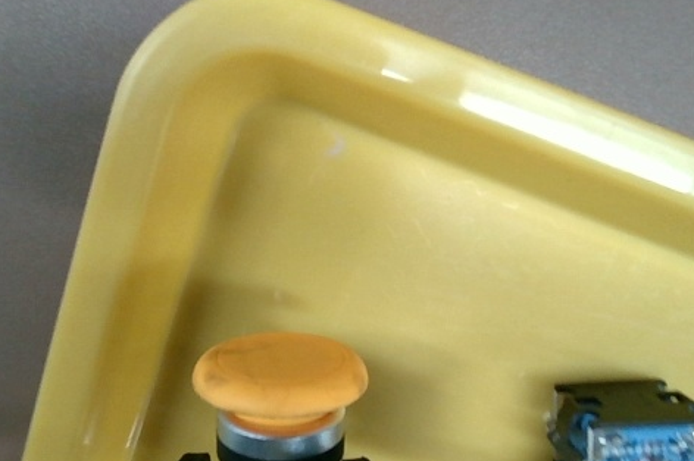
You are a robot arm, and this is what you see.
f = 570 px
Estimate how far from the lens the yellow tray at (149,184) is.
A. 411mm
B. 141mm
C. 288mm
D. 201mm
B
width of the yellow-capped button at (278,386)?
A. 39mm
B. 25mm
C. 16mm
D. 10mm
A
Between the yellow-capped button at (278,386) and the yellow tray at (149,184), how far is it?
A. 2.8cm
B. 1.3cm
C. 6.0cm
C
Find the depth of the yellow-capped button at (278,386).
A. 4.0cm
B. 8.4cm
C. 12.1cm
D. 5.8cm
C
